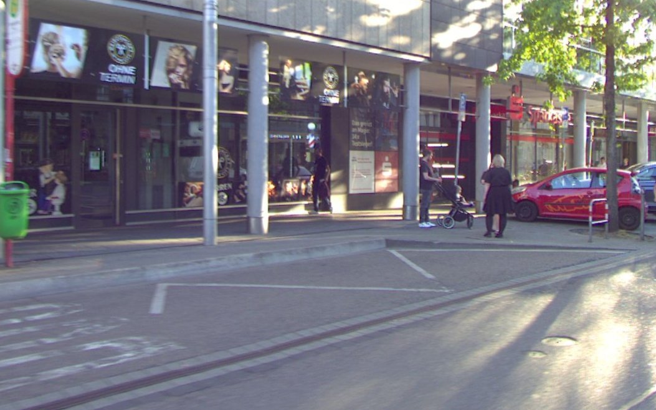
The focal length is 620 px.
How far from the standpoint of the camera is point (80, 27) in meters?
9.42

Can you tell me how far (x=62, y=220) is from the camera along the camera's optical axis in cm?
1251

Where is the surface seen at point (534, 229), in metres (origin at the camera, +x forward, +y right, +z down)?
(14.43, 4.58, 0.50)

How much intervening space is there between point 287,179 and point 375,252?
6.89 m

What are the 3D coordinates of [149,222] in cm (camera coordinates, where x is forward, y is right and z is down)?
(1352, -399, 39)

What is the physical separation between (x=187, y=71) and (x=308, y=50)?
4150 mm

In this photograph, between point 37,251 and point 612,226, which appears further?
point 612,226

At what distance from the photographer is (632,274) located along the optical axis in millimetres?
9303

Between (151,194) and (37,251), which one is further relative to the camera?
(151,194)

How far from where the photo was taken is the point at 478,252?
10898 mm

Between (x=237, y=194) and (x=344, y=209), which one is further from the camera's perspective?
(x=344, y=209)

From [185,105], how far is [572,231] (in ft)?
30.3

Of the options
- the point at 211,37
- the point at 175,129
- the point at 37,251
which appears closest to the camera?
the point at 37,251

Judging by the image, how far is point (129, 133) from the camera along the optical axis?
1350 centimetres

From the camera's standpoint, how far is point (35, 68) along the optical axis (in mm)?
8938

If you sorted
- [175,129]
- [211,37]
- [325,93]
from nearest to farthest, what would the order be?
1. [211,37]
2. [325,93]
3. [175,129]

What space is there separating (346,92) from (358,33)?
1.28 m

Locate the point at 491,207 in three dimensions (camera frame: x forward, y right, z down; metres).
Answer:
(13.20, 3.36, 0.04)

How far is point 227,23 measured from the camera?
11.2m

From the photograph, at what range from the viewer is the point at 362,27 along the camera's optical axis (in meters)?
13.7

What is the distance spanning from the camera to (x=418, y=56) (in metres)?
15.3

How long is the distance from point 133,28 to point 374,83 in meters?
5.80

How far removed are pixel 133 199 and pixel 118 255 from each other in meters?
5.01
